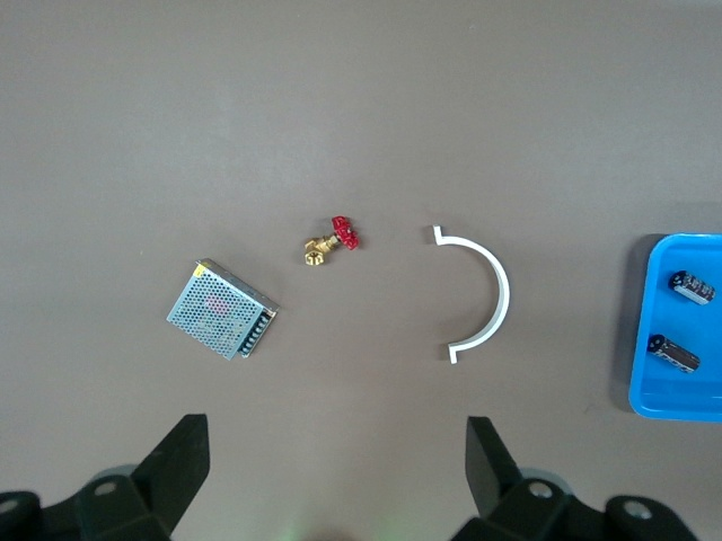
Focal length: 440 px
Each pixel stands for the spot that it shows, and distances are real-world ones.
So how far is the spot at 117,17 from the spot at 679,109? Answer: Around 30.1in.
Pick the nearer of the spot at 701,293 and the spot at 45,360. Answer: That would be the spot at 701,293.
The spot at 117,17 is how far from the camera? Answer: Its depth is about 23.2in.
